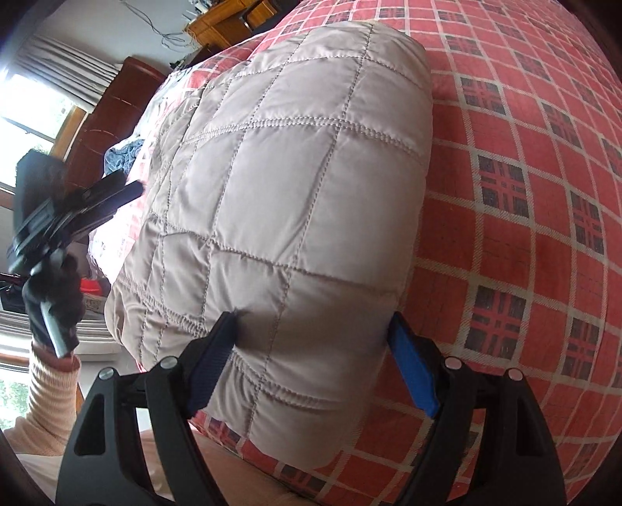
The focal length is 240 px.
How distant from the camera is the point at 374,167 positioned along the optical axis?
0.134 m

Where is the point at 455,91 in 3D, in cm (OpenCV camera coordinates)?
(14.2, -16.2, 16.1)

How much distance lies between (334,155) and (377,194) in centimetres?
3.7

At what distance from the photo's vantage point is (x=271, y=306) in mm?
140

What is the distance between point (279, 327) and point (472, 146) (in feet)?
0.662

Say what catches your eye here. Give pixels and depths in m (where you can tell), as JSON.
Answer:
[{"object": "blue cloth", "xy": [120, 155], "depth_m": 1.403}, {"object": "plaid blanket", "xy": [524, 194]}, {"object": "garment", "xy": [295, 175], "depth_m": 0.149}]

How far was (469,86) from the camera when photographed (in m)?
0.154

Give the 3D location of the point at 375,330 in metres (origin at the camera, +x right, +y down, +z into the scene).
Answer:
(0.039, 0.046, 0.136)

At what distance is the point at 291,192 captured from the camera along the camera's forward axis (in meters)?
0.149

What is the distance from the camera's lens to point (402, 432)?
0.128 metres

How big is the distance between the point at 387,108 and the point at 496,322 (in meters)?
0.168

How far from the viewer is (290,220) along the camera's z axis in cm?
14.5

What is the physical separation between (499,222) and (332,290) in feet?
0.432

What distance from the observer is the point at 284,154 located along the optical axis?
15.6 cm

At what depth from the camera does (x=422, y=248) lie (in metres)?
0.155
